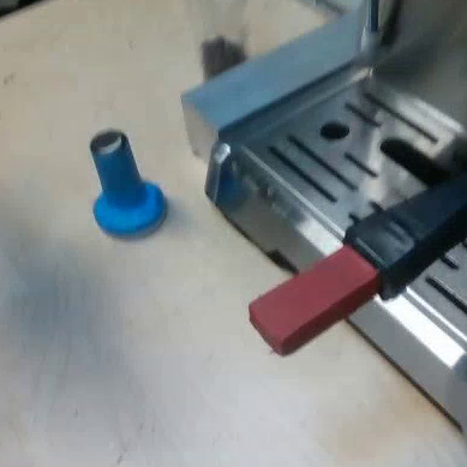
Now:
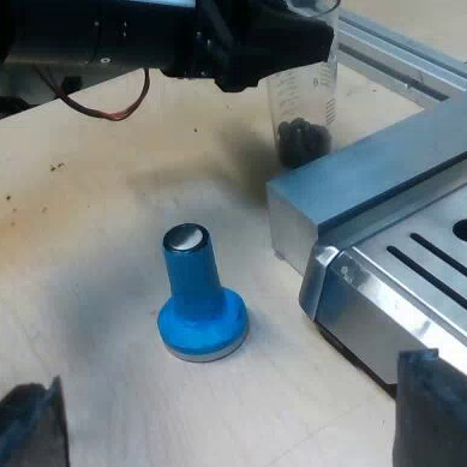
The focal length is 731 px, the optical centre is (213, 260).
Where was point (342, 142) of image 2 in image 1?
[256, 54]
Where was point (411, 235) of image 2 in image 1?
[288, 136]
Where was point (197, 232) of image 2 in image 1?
[119, 137]
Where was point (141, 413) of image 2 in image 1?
[79, 280]
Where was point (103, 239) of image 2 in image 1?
[50, 143]
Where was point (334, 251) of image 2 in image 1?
[226, 151]
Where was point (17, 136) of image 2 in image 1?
out of view
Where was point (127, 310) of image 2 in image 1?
[70, 201]
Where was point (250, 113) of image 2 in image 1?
[179, 27]
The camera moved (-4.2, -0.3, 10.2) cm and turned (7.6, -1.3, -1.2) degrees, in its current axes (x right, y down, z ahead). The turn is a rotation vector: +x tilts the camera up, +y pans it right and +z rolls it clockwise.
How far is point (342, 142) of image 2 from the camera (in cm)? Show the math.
Same point in image 1: (256, 54)
Lens distortion: small
Corrected for the turn = (256, 54) rotated by (-7.6, 1.3, 1.2) degrees = (274, 156)
Parallax in x = 274 - 342 = -68 px
Pixels from centre = 274 - 213 = 61 px
Depth = (focal length * move right - pixels from centre * move ahead) / parallax = (731 * (-4.2) - 61 * 10.2) / (-68) = (-3070.2 - 622.2) / (-68) = -3692.4 / (-68) = 54.3 cm
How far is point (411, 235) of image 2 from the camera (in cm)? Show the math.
Same point in image 1: (288, 136)
Lens distortion: small
Corrected for the turn = (288, 136) rotated by (-7.6, 1.3, 1.2) degrees = (305, 236)
Parallax in x = 305 - 411 = -106 px
Pixels from centre = 305 - 213 = 92 px
Depth = (focal length * move right - pixels from centre * move ahead) / parallax = (731 * (-4.2) - 92 * 10.2) / (-106) = (-3070.2 - 938.4) / (-106) = -4008.6 / (-106) = 37.8 cm
